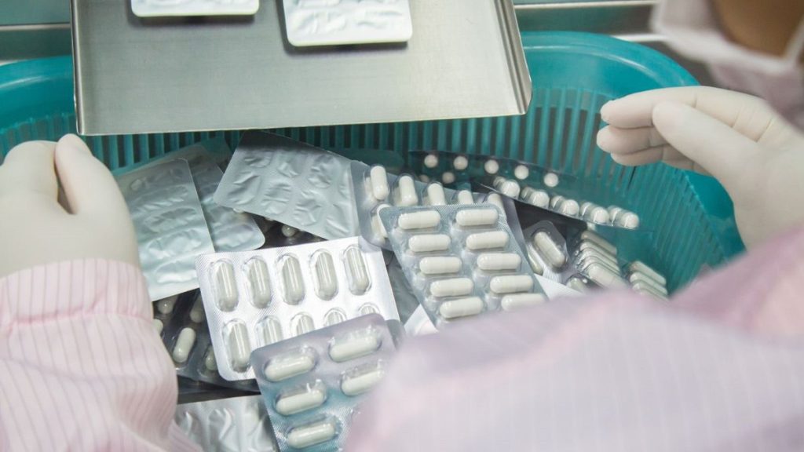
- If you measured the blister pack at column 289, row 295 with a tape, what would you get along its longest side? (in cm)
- ~8.5 cm
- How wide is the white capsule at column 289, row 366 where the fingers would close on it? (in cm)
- ~0.9 cm
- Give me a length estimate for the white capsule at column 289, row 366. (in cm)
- ~2.3 cm
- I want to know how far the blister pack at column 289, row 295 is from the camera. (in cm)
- ~55.2 cm
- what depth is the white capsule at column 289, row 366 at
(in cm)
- ~51.2 cm
